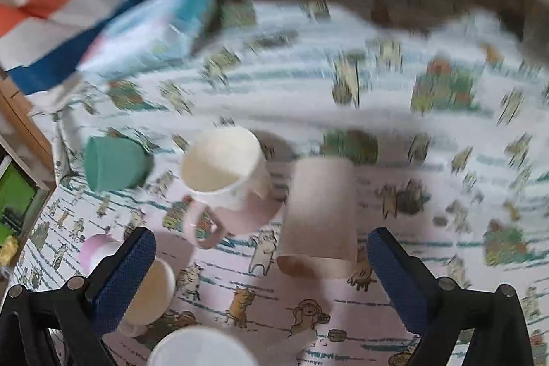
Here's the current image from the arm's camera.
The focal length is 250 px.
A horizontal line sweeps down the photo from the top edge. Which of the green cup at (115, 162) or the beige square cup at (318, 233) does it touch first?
The green cup.

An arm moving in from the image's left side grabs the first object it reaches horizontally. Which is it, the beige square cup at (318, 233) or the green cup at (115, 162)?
The green cup.

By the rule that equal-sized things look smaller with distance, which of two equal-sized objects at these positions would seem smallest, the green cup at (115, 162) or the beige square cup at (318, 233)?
The green cup.

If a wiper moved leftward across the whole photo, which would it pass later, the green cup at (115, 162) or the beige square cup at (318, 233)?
The green cup.

